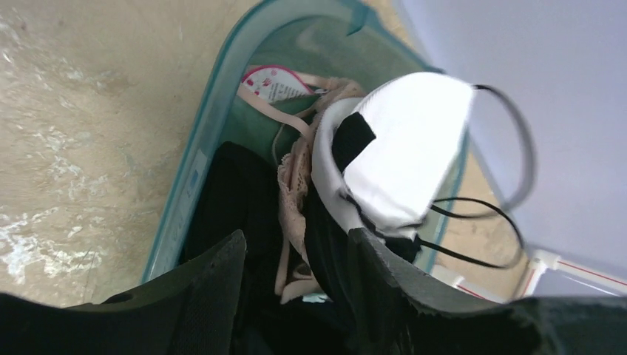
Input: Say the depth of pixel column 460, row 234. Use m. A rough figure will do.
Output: 0.49 m
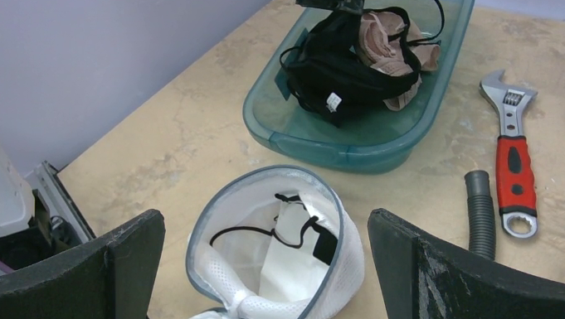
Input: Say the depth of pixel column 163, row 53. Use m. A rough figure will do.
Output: 0.77 m
